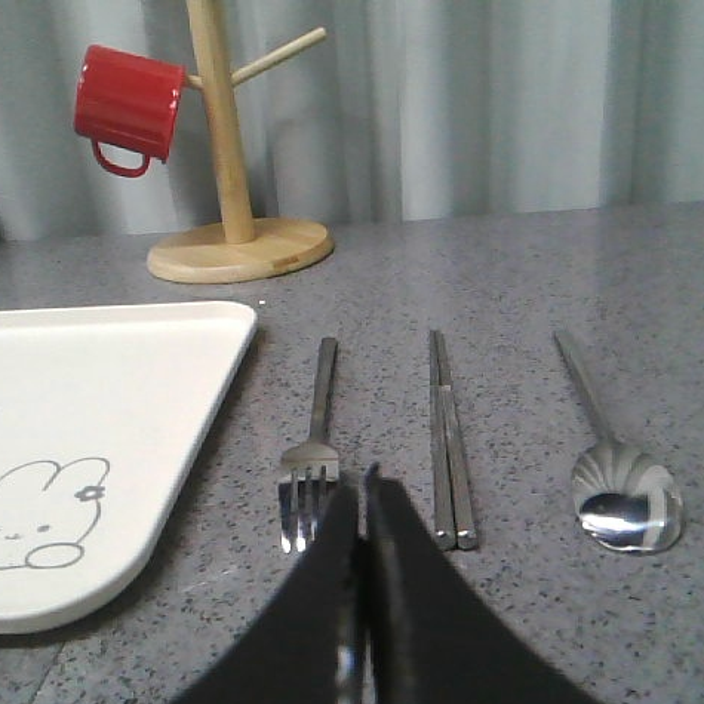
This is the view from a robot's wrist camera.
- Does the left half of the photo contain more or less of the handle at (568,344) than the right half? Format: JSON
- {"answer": "less"}
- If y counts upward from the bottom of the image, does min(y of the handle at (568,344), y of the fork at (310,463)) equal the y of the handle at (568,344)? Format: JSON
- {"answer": "no"}
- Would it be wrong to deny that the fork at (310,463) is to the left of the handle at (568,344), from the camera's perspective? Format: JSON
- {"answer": "yes"}
